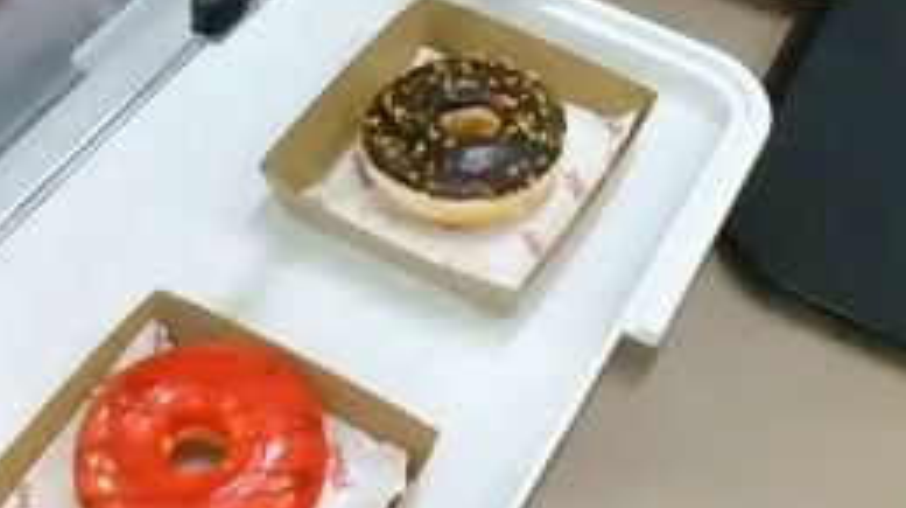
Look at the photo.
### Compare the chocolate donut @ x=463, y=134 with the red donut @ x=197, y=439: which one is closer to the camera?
The red donut

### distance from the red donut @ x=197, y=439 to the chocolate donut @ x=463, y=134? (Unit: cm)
~19 centimetres

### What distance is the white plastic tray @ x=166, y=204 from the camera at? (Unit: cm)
~55 centimetres

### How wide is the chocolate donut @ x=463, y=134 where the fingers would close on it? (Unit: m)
~0.09 metres

